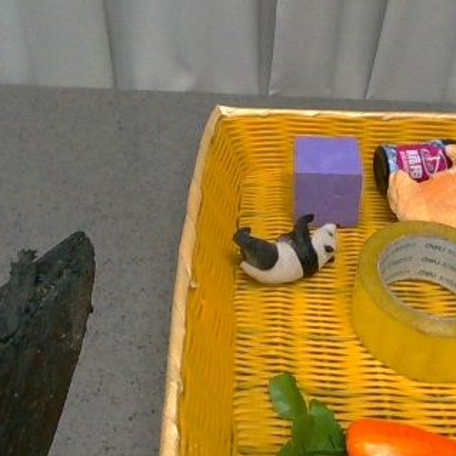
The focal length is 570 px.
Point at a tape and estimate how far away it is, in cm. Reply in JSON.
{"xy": [432, 348], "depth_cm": 36.1}
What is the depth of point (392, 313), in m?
0.37
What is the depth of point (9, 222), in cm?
50.4
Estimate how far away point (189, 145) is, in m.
0.62
